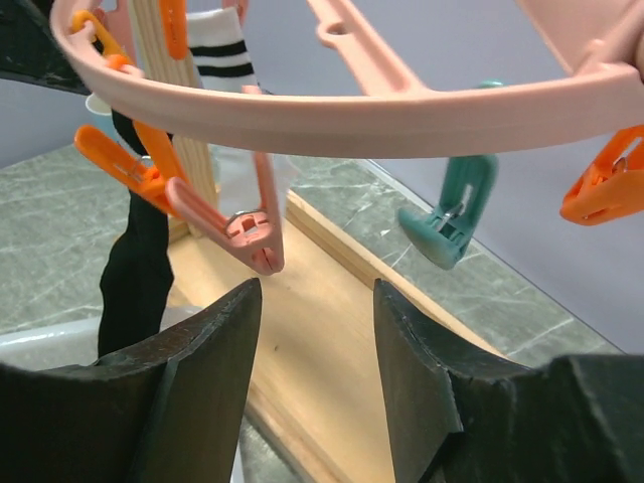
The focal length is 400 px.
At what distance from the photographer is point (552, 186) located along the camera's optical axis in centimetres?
50.6

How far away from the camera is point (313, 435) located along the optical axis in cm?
41.9

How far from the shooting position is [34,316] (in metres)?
0.49

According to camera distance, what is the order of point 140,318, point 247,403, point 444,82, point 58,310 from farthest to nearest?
1. point 444,82
2. point 58,310
3. point 247,403
4. point 140,318

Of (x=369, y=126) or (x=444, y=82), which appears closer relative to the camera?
(x=369, y=126)

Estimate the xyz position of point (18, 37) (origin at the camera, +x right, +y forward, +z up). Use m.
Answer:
(-0.132, 0.166, 0.086)

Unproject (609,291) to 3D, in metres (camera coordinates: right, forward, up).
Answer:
(0.362, 0.506, -0.067)

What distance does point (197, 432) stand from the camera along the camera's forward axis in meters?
0.08

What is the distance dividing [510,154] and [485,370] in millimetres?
532

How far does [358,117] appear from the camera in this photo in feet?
0.30

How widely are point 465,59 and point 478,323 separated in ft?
1.15

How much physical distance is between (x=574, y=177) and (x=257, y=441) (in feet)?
1.57

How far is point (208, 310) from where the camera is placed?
0.357ft

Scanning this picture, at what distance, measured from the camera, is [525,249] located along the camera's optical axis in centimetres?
57.7

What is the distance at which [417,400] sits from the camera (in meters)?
0.07

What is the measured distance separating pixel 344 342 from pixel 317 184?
0.29 meters

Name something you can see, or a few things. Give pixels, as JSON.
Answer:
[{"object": "teal clip", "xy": [453, 216]}, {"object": "salmon clip", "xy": [252, 231]}]

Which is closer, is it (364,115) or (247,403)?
(364,115)
